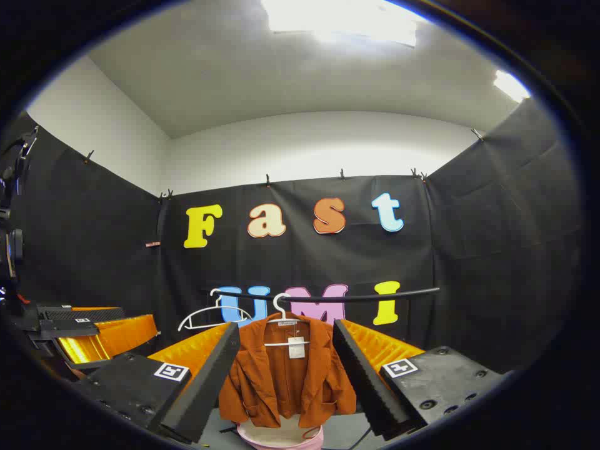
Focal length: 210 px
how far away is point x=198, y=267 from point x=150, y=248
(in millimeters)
I'd say 382 millimeters.
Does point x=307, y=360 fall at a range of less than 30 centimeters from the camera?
No.
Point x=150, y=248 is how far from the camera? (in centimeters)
Point x=150, y=248 sits about 101.7 centimeters away.
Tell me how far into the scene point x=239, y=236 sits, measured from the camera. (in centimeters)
It's 112.5 centimeters away.
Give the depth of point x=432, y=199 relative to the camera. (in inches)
45.2 inches.
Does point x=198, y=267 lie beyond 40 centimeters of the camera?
Yes.
